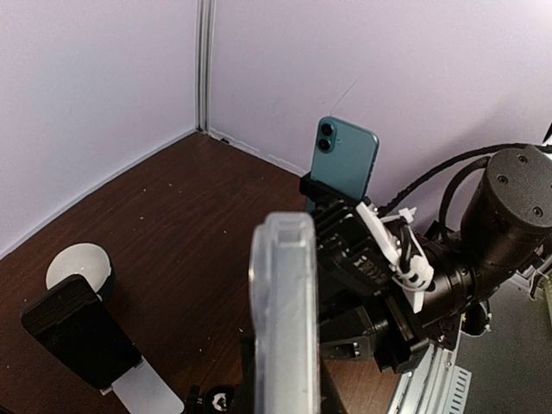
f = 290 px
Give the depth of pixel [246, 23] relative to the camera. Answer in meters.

0.599

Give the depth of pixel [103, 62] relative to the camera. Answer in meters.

0.467

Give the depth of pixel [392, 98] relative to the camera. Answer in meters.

0.539

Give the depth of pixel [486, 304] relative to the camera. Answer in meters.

0.476

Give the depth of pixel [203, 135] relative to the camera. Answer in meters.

0.778

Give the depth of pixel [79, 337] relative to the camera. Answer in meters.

0.203

